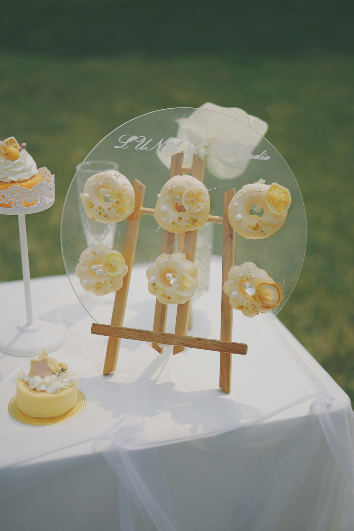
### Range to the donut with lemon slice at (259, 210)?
About 37.8 inches from the camera.

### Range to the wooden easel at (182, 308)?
About 38.8 inches from the camera.

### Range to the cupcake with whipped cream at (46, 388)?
About 36.4 inches from the camera.

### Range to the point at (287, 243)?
About 38.5 inches from the camera.

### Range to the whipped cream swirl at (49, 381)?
About 36.5 inches from the camera.

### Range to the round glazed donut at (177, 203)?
About 37.5 inches from the camera.

